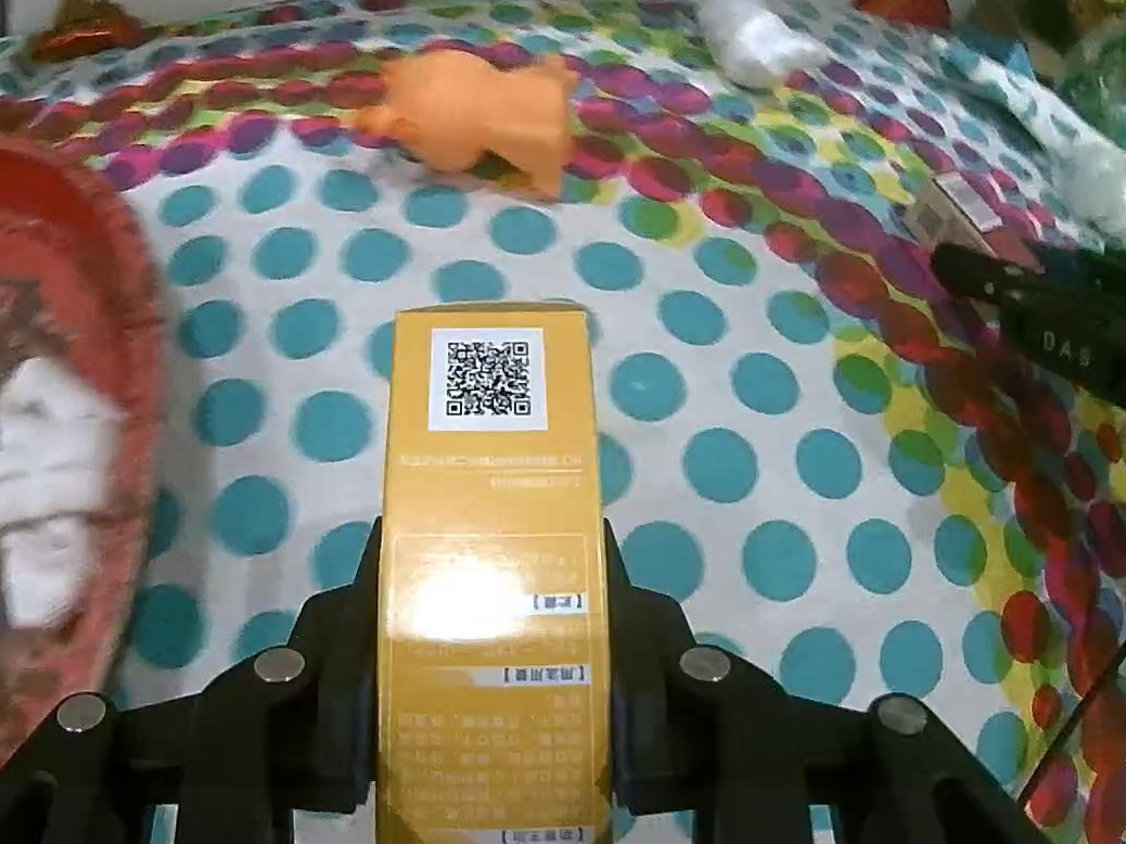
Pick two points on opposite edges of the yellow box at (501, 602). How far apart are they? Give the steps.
Actual size ~ 2.9 cm
Edges: (381, 602), (605, 602)
Size in the image = 605 - 381 = 224 px
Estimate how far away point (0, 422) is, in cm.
14.9
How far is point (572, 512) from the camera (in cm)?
8.7
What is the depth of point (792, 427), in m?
0.196
